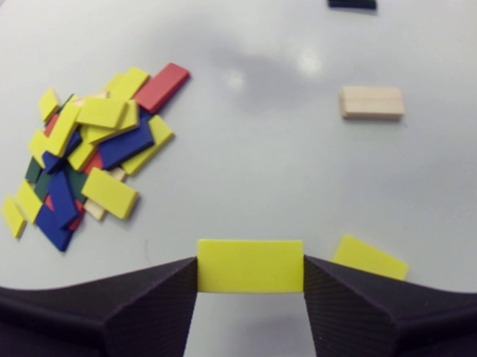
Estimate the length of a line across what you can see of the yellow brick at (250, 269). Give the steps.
Real size ~ 2.6 cm
Opposite edges: (250, 240), (250, 292)
Size in pixels = 292 - 240 = 52 px
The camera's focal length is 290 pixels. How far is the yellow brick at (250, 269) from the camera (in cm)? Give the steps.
Depth = focal length * real size / size in pixels = 290 * 2.6 / 52 = 14.5 cm
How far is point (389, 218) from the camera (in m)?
0.153
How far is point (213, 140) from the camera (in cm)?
18.3
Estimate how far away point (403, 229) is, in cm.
15.0
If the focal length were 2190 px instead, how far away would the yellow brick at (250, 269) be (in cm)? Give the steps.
Depth = focal length * real size / size in pixels = 2190 * 2.6 / 52 = 109.5 cm
